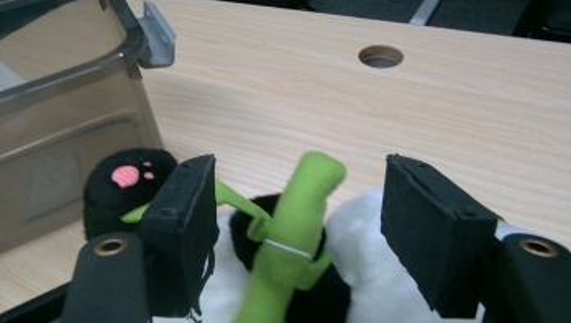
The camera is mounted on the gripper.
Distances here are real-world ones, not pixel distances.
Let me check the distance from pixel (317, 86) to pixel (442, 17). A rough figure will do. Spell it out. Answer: one thousand six hundred sixty-one millimetres
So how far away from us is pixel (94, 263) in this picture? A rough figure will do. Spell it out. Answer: sixty-one millimetres
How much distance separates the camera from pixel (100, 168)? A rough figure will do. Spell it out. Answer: one hundred sixty-three millimetres
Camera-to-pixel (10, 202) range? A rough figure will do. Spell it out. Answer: two hundred thirty-five millimetres
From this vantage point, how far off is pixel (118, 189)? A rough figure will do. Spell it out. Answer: one hundred fifty-two millimetres
